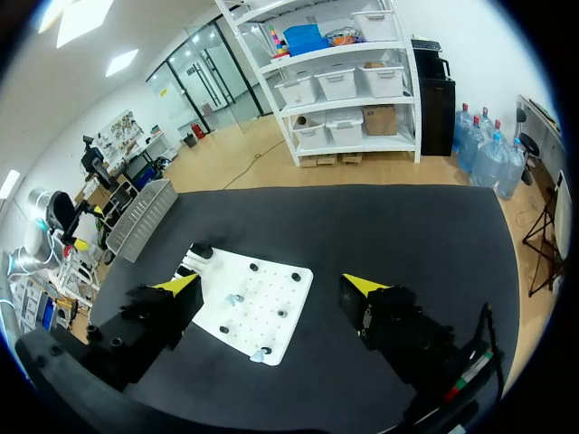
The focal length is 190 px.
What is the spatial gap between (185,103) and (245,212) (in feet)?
14.647

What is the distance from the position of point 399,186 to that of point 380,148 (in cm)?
129.0

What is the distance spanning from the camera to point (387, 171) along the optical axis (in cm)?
134.7

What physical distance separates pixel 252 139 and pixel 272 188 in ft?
8.283

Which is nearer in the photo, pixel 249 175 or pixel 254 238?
pixel 254 238

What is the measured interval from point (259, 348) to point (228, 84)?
3.834 meters

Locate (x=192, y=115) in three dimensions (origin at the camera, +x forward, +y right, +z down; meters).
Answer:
(3.770, -2.009, -2.252)

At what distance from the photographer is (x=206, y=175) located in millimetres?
2502

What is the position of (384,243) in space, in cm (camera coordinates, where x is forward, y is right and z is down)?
(26.3, 16.5, 5.1)

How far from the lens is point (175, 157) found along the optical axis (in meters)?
3.920

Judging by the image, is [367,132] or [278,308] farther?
[367,132]

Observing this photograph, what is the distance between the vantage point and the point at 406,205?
286 mm

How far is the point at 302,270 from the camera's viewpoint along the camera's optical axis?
28.4cm

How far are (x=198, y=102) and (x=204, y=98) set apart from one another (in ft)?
0.645

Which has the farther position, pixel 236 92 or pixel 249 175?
pixel 236 92

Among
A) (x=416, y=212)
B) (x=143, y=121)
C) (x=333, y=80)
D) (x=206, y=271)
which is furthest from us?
(x=143, y=121)

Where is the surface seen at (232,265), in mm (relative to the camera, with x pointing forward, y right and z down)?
(344, -86, 102)

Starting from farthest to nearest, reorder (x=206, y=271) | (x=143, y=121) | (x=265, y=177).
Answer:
1. (x=143, y=121)
2. (x=265, y=177)
3. (x=206, y=271)

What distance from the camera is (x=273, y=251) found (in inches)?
13.28

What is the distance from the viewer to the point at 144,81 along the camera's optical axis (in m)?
2.992

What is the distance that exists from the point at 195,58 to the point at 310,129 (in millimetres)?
3245

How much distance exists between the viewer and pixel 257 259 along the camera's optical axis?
1.086ft

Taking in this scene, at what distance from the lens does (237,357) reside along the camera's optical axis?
0.731ft
